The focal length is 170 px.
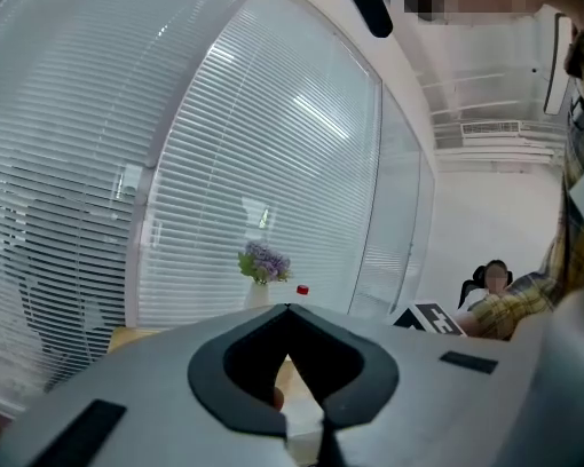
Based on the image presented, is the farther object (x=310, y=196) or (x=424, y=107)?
(x=424, y=107)

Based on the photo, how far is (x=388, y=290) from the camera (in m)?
1.47

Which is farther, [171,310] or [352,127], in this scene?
[352,127]

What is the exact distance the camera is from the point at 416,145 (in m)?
1.57

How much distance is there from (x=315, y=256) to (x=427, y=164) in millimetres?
2324

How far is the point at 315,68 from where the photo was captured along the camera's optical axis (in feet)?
2.06

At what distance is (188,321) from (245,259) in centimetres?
30.7

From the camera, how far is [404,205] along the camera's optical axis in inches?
56.07

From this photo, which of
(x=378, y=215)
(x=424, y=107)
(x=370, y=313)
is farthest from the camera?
(x=424, y=107)

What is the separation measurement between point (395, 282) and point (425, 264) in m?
1.29

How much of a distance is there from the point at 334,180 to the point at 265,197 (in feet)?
1.27

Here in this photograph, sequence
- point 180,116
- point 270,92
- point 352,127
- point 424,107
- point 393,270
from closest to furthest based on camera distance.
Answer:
1. point 180,116
2. point 270,92
3. point 352,127
4. point 393,270
5. point 424,107

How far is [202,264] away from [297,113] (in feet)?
2.20

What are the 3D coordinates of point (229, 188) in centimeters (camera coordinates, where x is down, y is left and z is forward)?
(-14.1, 19.6, 51.1)

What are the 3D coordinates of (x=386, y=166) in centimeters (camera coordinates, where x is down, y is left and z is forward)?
(-47.4, -68.2, 110.2)

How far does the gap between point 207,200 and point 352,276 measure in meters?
0.88

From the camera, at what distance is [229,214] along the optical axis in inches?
20.60

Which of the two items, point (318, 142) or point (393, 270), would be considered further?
point (393, 270)

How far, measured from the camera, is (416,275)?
210.8 centimetres

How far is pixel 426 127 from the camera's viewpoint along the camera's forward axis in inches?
73.25

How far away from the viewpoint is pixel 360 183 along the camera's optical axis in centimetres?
92.6

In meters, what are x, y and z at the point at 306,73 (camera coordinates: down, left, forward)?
(-0.724, -0.070, 0.604)

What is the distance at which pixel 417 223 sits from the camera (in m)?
1.76
